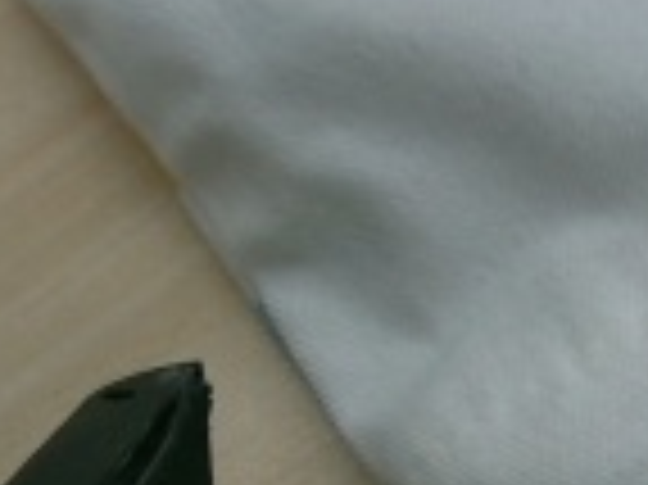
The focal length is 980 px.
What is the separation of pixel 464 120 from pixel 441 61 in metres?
0.011

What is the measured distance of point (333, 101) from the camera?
16.0 centimetres

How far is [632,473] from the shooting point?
0.416 ft

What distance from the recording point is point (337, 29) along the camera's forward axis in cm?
16.5

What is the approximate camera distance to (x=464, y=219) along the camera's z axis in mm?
148

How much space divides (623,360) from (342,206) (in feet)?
0.158

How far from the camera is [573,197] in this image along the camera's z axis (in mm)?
146

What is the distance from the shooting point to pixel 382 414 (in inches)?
5.36

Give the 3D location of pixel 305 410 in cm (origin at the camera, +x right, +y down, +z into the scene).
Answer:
(-0.2, 2.4, 13.9)

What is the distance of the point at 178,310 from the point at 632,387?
67mm

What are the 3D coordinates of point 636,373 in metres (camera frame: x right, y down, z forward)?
(0.044, 0.018, 0.133)

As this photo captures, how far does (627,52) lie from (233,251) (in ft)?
0.227

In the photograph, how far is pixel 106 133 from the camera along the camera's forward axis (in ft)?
0.540

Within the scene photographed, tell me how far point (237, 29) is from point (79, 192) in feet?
0.122

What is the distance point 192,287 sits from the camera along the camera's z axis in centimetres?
15.0

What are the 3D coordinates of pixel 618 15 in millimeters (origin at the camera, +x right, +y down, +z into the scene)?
(48, -36, 157)

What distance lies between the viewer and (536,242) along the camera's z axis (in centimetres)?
14.4

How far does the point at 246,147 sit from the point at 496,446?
0.062m
